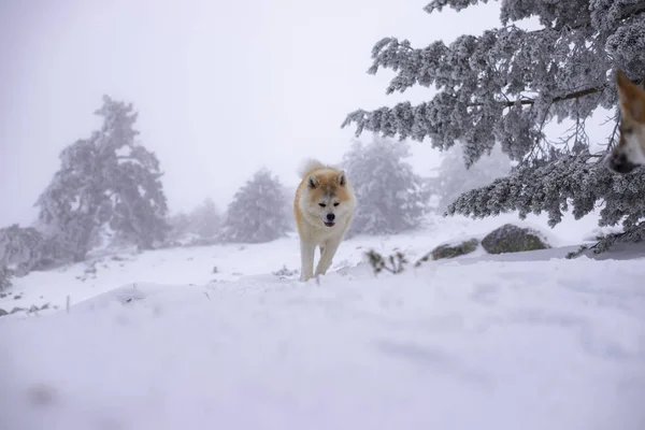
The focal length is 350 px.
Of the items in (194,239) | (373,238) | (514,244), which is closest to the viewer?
(514,244)

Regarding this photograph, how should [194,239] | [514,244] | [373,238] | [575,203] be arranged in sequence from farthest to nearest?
1. [194,239]
2. [373,238]
3. [514,244]
4. [575,203]

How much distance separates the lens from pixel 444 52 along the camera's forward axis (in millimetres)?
4988

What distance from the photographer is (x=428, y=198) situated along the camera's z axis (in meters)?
23.1

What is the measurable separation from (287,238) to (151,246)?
8842 millimetres

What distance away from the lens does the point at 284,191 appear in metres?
26.9

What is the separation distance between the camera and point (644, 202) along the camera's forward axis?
404 centimetres

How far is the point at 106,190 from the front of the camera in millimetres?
23312

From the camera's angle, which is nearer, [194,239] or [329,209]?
[329,209]

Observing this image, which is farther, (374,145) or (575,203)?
(374,145)

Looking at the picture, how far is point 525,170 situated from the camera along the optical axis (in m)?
5.12

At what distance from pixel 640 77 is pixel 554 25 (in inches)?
83.3

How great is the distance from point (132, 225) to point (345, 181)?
20361mm

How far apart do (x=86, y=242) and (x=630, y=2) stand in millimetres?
25341

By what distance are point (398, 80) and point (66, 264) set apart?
21760 mm

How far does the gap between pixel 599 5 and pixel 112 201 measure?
24862 mm

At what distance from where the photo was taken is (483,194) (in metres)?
4.68

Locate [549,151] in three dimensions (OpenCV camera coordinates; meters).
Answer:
(3.76, -1.06, 5.78)

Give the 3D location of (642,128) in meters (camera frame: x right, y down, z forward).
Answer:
(3.08, -0.83, 3.37)

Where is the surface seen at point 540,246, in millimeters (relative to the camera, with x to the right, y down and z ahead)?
(5244, 764, 8422)

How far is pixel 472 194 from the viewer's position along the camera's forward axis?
4781mm

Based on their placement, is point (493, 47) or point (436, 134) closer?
point (493, 47)

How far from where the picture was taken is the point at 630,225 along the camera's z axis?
482 centimetres
